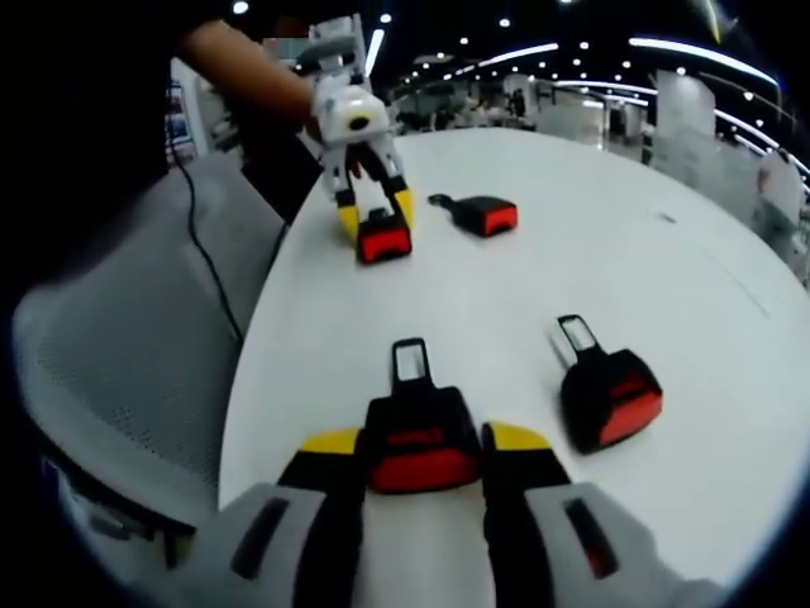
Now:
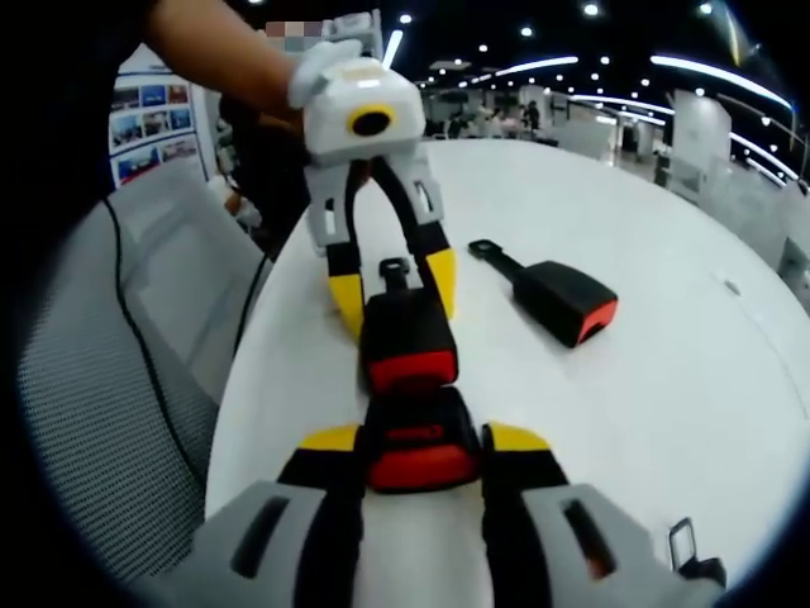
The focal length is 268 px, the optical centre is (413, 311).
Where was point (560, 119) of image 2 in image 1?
[545, 105]
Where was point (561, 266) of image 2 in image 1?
[482, 197]
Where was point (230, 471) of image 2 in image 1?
[269, 319]
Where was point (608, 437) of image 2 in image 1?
[508, 277]
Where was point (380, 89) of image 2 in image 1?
[362, 105]
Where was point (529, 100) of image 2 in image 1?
[514, 89]
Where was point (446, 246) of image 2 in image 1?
[406, 187]
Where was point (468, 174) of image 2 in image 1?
[441, 157]
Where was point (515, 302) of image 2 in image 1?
[454, 223]
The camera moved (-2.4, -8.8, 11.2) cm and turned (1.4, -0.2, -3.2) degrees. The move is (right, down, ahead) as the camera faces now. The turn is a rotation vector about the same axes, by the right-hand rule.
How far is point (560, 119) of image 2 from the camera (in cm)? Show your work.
Match in image 1: (545, 105)
Lens distortion: too large to triangulate
Depth by eye ≈ 371.2 cm
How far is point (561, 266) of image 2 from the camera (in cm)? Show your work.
Match in image 1: (482, 197)
Lens distortion: too large to triangulate
Depth by eye ≈ 18.1 cm
